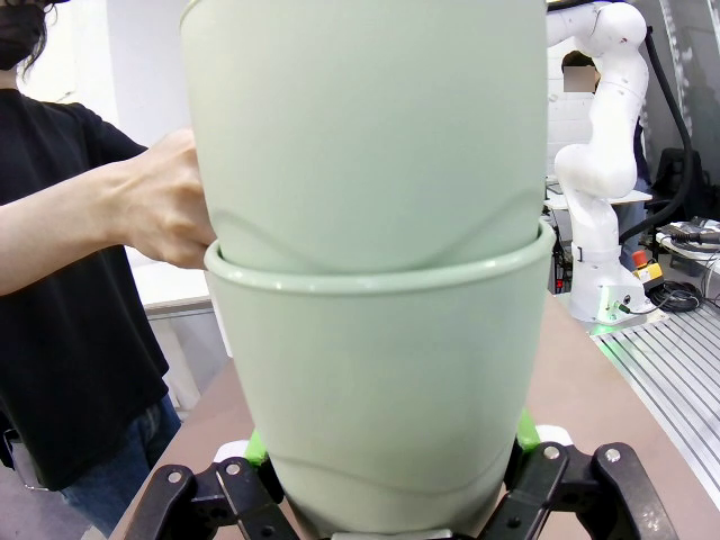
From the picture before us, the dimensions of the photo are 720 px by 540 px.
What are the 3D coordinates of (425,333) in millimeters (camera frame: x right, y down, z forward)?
(10, 9, 65)

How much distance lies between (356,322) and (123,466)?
0.681 meters

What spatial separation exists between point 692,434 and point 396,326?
0.680 meters

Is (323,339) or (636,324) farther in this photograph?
(636,324)

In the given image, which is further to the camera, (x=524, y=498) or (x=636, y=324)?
(x=636, y=324)

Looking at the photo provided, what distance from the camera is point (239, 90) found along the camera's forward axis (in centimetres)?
5.7

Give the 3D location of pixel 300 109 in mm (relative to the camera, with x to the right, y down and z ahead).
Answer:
(-9, -24, 55)

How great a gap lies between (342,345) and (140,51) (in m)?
2.361

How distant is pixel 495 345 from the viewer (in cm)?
7.1

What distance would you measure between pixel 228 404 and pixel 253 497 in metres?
0.521

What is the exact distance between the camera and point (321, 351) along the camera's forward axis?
0.067 m

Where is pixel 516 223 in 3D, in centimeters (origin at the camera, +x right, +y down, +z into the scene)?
(2.7, -1.0, 6.9)

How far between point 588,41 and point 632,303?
0.587 meters

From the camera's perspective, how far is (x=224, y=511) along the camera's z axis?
0.090 m

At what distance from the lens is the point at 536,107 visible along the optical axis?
0.064 m

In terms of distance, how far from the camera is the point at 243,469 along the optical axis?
0.096 m

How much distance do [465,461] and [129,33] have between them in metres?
2.360

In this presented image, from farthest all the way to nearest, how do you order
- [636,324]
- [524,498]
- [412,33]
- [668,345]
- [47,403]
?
[636,324]
[668,345]
[47,403]
[524,498]
[412,33]

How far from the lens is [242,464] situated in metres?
0.098

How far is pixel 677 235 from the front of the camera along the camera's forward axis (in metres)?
0.929

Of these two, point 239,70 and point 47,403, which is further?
point 47,403

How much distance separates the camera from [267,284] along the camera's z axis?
6.5 centimetres

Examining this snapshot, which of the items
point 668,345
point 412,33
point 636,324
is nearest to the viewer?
point 412,33
